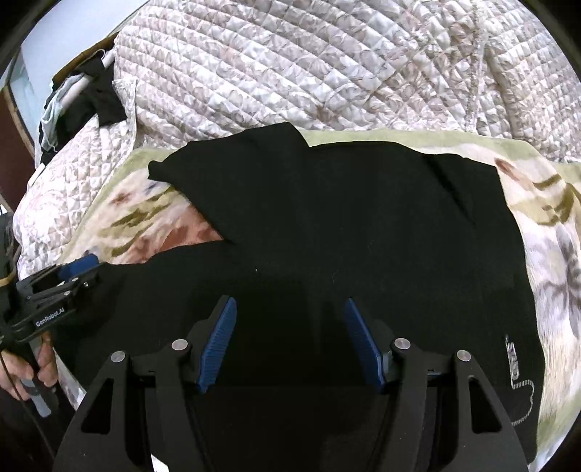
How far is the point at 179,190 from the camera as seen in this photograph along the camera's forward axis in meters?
0.31

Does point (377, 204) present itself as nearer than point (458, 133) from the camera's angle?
Yes

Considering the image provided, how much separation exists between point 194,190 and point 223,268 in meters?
0.14

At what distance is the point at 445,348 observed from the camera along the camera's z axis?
118 millimetres

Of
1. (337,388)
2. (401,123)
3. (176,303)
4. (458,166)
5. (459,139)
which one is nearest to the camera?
(337,388)

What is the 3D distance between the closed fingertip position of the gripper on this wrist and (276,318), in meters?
0.04

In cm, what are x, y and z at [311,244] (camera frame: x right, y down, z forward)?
(2.0, 0.1, 19.7)

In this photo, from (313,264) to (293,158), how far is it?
0.501 ft

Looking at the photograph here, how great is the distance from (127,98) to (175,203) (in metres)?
0.39

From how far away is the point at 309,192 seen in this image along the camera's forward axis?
24.1 centimetres

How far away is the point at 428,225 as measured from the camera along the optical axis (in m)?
0.18

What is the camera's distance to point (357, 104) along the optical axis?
326mm

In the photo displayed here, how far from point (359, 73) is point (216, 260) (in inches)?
14.11

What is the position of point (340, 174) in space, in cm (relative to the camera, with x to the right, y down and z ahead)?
(5.9, -7.9, 24.3)

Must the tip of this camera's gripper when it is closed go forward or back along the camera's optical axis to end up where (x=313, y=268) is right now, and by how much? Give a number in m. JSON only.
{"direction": "forward", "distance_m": 0.053}

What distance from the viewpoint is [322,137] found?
336mm

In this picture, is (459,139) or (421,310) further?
(459,139)

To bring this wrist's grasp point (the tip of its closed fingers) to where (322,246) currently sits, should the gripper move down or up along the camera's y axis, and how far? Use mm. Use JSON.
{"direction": "up", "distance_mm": 34}

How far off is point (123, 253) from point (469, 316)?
16.55 inches

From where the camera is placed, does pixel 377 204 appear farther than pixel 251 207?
No

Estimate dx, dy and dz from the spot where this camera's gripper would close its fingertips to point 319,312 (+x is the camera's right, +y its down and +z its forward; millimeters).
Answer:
(21, 14, 29)

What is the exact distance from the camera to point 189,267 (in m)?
0.21

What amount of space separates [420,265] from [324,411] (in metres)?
0.13

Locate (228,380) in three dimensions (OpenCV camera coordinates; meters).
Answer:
(-0.045, 0.102, 0.140)

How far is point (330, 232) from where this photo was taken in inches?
7.88

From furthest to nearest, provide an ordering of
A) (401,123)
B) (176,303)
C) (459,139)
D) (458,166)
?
(401,123) → (459,139) → (458,166) → (176,303)

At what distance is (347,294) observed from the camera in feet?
0.53
